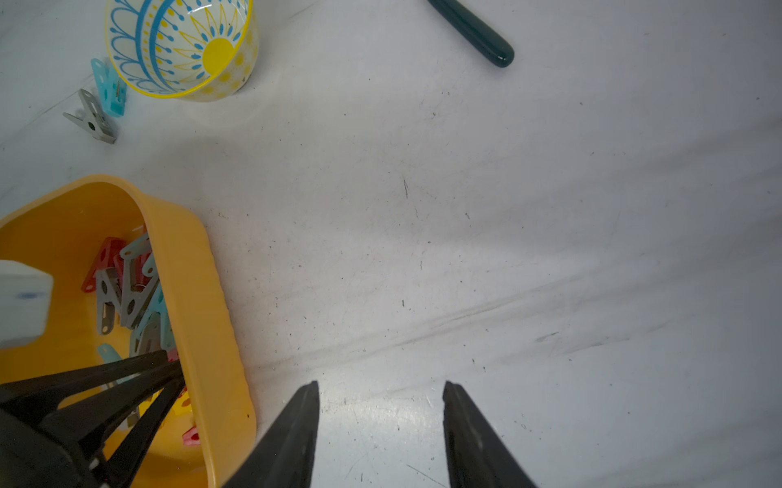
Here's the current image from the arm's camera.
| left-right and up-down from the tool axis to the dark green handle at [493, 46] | 80 mm to the right, then 120 mm up |
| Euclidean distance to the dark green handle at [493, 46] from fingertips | 233 mm |
